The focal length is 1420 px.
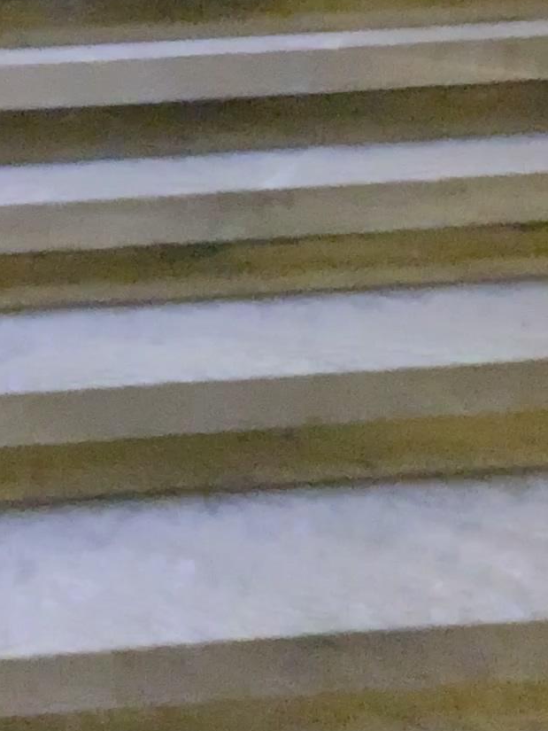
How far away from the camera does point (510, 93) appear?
228 centimetres

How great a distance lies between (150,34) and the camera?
7.91ft

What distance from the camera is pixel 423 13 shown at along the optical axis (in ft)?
8.01

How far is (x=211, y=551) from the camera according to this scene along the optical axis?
1.51m

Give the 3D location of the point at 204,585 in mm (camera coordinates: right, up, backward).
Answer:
(-70, -220, -1438)

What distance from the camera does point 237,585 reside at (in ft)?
4.71

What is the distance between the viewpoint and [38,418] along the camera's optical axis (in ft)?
5.26

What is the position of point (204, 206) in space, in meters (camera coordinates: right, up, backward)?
(-0.09, 0.21, -1.88)

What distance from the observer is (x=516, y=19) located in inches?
94.5

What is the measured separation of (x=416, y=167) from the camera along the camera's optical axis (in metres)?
1.89

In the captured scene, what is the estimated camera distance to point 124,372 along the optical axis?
64.0 inches

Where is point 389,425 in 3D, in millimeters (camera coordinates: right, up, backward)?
(135, -70, -1669)
